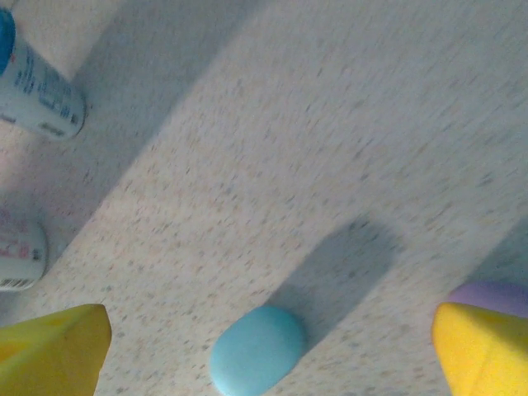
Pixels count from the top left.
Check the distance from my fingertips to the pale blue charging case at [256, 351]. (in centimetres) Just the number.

10.2

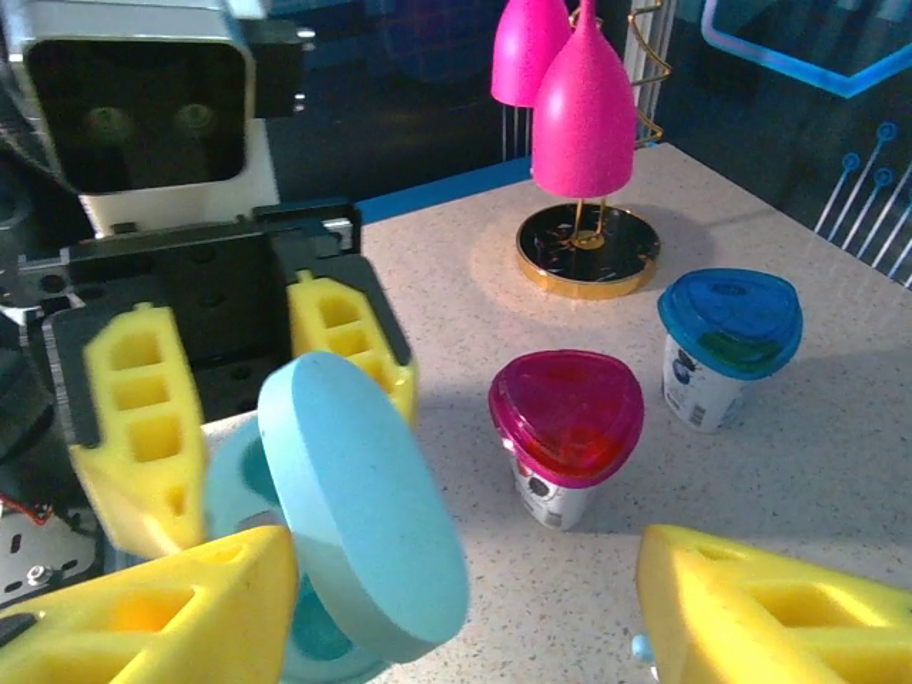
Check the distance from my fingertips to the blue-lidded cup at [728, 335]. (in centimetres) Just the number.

34.9

